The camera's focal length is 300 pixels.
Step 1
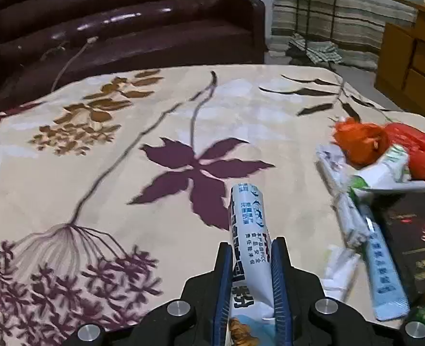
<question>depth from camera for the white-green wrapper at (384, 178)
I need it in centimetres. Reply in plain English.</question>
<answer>From the lens, the white-green wrapper at (384, 178) is about 21.4 centimetres away.</answer>
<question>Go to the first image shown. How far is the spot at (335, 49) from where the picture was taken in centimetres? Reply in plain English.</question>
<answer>The spot at (335, 49) lies at roughly 184.0 centimetres from the camera.</answer>
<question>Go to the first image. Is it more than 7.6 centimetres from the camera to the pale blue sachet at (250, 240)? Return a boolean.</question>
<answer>true</answer>
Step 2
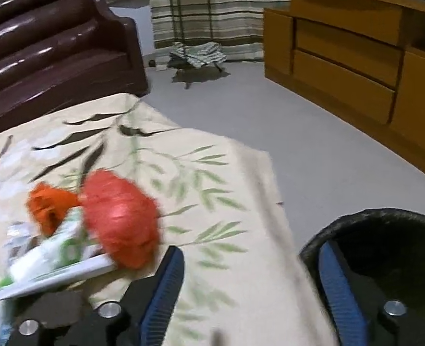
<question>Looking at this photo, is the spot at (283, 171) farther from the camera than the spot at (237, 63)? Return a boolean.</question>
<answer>false</answer>
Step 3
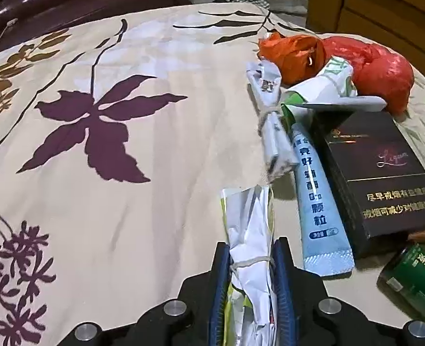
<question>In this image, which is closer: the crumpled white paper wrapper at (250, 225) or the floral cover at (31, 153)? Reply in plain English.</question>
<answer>Weighing the crumpled white paper wrapper at (250, 225) against the floral cover at (31, 153) for camera distance, the nearer is the crumpled white paper wrapper.</answer>
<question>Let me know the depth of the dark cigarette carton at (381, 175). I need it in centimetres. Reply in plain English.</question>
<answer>In camera coordinates, the dark cigarette carton at (381, 175) has a depth of 13.2 centimetres.</answer>
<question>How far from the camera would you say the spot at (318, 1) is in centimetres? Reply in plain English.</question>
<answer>Judging by eye, the spot at (318, 1) is 154.6 centimetres from the camera.</answer>
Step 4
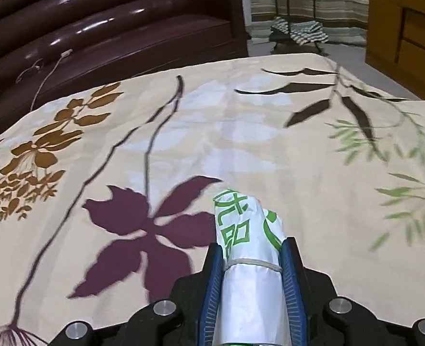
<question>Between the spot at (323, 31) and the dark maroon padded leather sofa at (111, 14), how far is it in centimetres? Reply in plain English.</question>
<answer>The segment joining the dark maroon padded leather sofa at (111, 14) and the spot at (323, 31) has a length of 152.1 centimetres.</answer>
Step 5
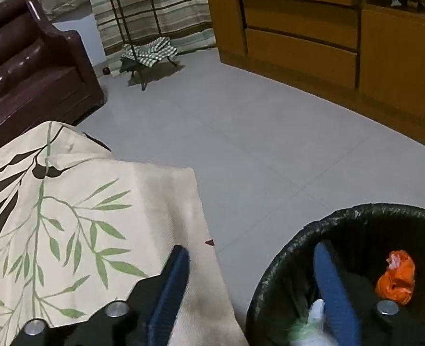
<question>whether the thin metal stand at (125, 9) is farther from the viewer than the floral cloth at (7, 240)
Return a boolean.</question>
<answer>true</answer>
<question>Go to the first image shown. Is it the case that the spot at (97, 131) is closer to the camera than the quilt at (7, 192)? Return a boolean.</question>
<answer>false</answer>
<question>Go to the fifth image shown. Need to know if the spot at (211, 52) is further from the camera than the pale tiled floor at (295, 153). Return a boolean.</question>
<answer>true</answer>
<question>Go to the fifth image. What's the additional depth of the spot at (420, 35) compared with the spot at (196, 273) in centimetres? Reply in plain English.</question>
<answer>The depth offset of the spot at (420, 35) relative to the spot at (196, 273) is 53.1 centimetres.</answer>
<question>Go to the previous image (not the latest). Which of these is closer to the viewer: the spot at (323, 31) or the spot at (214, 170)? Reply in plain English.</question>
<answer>The nearer to the camera, of the spot at (323, 31) and the spot at (214, 170), is the spot at (214, 170).</answer>
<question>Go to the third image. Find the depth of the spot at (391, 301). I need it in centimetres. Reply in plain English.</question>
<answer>The distance between the lens and the spot at (391, 301) is 10.8 centimetres.</answer>
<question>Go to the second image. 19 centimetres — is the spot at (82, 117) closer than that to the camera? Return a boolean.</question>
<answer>false</answer>
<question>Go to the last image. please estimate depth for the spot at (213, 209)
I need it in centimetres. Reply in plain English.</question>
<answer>The depth at the spot at (213, 209) is 98.1 centimetres.</answer>
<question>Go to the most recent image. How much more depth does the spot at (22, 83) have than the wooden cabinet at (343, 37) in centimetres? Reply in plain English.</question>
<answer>Subtracting the depth of the wooden cabinet at (343, 37) from that of the spot at (22, 83) gives 64.1 centimetres.</answer>
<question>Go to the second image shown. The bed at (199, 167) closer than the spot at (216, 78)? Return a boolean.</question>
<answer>true</answer>
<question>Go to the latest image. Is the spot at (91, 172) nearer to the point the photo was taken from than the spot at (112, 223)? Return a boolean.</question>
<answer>false</answer>
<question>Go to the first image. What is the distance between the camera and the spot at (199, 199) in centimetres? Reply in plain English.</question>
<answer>The spot at (199, 199) has a depth from the camera of 24.3 centimetres.</answer>
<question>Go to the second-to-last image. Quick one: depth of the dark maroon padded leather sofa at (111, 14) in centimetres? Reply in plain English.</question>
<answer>Judging by eye, the dark maroon padded leather sofa at (111, 14) is 171.9 centimetres from the camera.</answer>
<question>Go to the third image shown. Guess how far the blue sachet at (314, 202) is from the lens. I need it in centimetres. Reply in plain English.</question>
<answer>The camera sees the blue sachet at (314, 202) at a depth of 13.8 centimetres.</answer>
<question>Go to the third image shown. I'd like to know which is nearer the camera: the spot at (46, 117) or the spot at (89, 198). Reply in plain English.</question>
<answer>Between the spot at (46, 117) and the spot at (89, 198), the one that comes first in depth is the spot at (89, 198).</answer>
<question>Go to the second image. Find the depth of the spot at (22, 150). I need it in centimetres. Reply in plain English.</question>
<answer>The spot at (22, 150) appears at a camera distance of 38.2 centimetres.</answer>
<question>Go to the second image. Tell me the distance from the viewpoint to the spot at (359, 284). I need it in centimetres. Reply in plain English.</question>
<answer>The estimated depth of the spot at (359, 284) from the camera is 8.1 centimetres.</answer>
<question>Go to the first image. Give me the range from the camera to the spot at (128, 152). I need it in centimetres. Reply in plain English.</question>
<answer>The spot at (128, 152) sits 30.3 centimetres from the camera.</answer>
